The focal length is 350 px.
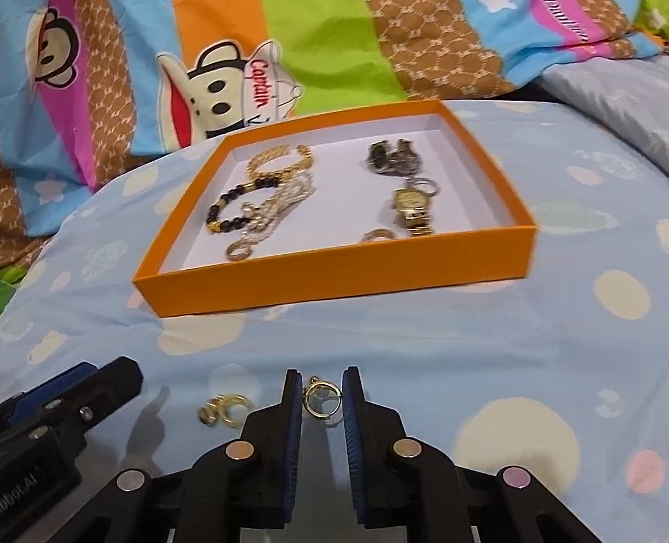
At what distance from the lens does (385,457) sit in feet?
0.252

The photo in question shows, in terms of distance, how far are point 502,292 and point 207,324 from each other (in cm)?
15.3

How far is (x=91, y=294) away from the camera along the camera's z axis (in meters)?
0.235

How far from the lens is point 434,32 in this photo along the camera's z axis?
0.411m

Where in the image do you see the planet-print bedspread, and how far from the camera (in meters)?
(607, 344), 0.124 meters

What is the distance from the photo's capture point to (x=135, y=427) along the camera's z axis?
5.65 inches

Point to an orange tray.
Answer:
(320, 275)

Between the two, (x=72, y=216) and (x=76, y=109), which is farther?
(x=76, y=109)

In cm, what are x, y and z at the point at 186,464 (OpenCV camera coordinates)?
(-6.3, 8.2, 12.7)

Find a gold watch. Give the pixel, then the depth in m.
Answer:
[408,208], 0.202 m

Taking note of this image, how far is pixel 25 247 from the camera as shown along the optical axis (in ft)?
1.488

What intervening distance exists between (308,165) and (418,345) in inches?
7.88

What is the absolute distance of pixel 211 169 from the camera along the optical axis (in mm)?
286

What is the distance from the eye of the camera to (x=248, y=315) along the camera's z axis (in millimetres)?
182

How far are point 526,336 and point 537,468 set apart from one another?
2.36 inches

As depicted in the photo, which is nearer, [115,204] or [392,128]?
[392,128]

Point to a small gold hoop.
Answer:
(320, 400)

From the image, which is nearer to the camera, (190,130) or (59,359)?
(59,359)

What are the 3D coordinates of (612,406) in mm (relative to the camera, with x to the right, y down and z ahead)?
(114, 52, 104)

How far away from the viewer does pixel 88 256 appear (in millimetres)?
281

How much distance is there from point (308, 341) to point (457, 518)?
0.378ft
